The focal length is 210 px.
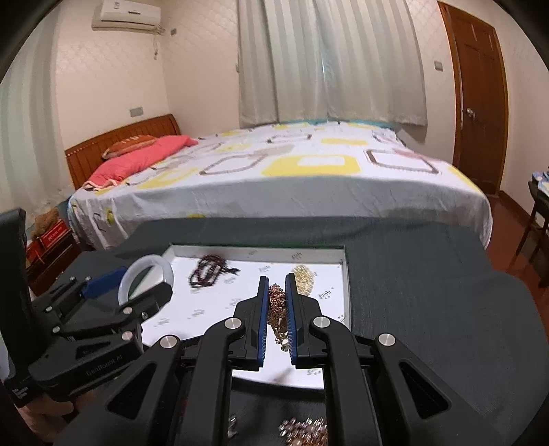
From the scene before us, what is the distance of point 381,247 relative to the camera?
35.1 cm

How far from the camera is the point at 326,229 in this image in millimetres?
423

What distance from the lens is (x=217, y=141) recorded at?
144.9cm

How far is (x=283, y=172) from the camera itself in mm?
514

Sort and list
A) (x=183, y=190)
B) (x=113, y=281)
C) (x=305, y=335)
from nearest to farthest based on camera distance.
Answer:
(x=305, y=335) → (x=113, y=281) → (x=183, y=190)

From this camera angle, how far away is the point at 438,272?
10.57 inches

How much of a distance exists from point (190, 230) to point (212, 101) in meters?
1.828

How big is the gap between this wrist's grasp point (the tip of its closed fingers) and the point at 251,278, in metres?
0.200

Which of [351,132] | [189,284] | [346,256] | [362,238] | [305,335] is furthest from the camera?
[351,132]

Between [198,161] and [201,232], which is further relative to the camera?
[198,161]

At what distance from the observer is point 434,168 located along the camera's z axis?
47.4 cm

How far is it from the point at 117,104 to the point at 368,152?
2.031 meters

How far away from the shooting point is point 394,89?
1.217 metres

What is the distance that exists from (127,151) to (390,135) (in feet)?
5.966

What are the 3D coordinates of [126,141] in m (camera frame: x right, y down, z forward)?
(-1.075, -0.628, 1.116)

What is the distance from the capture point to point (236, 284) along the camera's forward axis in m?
0.313

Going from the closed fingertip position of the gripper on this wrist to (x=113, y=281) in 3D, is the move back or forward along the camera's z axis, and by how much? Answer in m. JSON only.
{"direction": "forward", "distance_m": 0.029}

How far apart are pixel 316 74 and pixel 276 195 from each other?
4.776 ft

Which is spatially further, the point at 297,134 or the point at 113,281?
the point at 297,134

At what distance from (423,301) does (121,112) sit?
2.260 metres

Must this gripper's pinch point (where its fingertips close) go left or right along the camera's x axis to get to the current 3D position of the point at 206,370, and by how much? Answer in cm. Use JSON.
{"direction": "left", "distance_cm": 2.2}

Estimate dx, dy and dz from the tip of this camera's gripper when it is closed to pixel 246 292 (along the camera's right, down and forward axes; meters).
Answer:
(-0.046, 0.055, 0.168)

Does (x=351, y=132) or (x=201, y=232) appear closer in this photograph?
(x=201, y=232)

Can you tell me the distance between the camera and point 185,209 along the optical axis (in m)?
0.593

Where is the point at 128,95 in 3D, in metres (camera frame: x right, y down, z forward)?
(-1.403, -1.265, 1.299)

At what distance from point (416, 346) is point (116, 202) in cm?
103.8

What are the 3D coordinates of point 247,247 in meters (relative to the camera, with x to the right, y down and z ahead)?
(-0.049, 0.029, 0.343)
